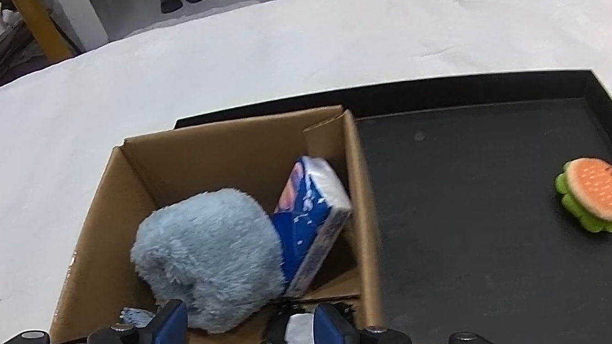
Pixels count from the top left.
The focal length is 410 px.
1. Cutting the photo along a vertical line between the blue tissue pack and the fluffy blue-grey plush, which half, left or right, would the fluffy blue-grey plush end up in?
Left
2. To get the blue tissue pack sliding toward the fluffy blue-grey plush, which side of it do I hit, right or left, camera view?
Right
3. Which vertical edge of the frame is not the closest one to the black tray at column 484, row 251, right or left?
Left
